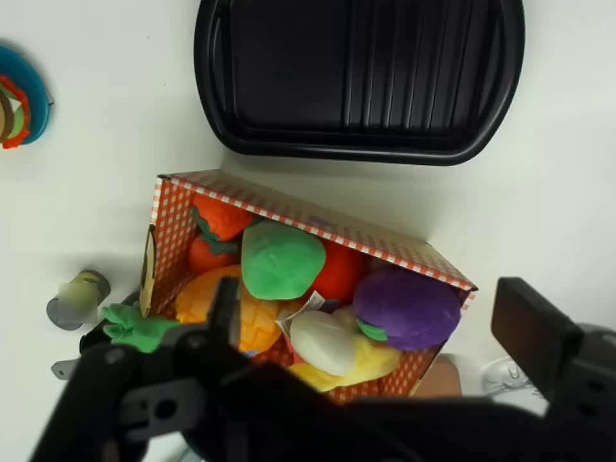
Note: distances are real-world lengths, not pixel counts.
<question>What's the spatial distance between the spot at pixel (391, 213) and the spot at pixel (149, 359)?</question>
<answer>Roughly 0.371 metres.</answer>
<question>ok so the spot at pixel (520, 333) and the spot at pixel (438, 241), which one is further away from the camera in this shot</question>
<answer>The spot at pixel (438, 241) is the farther one.</answer>
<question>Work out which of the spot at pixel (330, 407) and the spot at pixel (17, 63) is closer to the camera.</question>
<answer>The spot at pixel (330, 407) is closest.</answer>
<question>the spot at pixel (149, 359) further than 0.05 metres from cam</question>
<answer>Yes</answer>
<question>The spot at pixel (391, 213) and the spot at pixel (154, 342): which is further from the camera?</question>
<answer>Farther: the spot at pixel (391, 213)</answer>
